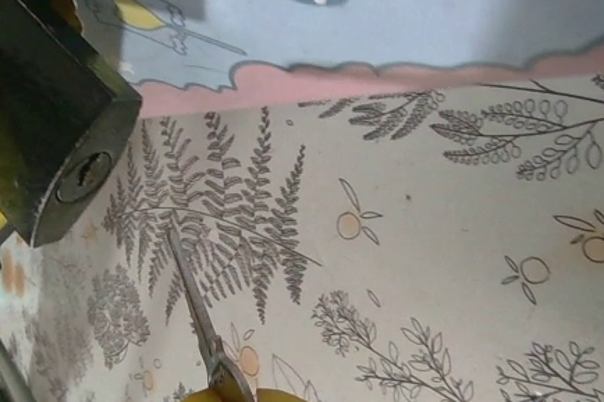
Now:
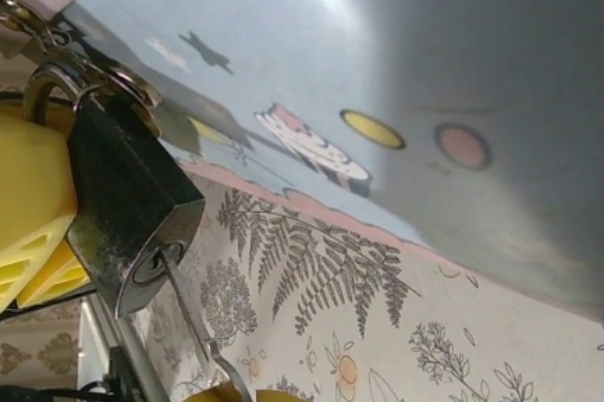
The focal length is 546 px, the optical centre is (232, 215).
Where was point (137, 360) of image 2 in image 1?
[19, 400]
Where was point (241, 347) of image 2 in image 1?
[133, 360]
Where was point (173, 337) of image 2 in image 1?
[58, 365]
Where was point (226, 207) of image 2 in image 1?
[112, 211]
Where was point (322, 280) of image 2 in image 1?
[216, 269]
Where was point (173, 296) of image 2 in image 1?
[57, 319]
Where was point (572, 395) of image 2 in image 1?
[482, 338]
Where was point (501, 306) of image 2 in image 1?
[404, 259]
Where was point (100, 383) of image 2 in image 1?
out of view
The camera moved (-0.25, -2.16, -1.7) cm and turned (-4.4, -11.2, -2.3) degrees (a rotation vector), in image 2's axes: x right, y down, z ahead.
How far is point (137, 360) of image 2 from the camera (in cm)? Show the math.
Same point in image 1: (19, 400)
Lens distortion: small
Without the rotation = (19, 400) rotated by (4.4, 11.2, 2.3) degrees = (132, 340)
Disparity in y = 340 − 360 = -20 px
Pixels from centre = 340 − 215 = 125 px
Depth = (focal length × move down − pixels from centre × move ahead) ÷ disparity = (546 × (-2.16) − 125 × (-1.7)) ÷ (-20) = (-1179.36 − (-212.5)) ÷ (-20) = -966.86 ÷ (-20) = 48.3 cm
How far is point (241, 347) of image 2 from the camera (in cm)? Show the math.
Same point in image 1: (133, 360)
Lens distortion: small
Without the rotation = (133, 360) rotated by (4.4, 11.2, 2.3) degrees = (237, 312)
Disparity in y = 312 − 347 = -35 px
Pixels from centre = 312 − 215 = 97 px
Depth = (focal length × move down − pixels from centre × move ahead) ÷ disparity = (546 × (-2.16) − 97 × (-1.7)) ÷ (-35) = (-1179.36 − (-164.9)) ÷ (-35) = -1014.46 ÷ (-35) = 29.0 cm
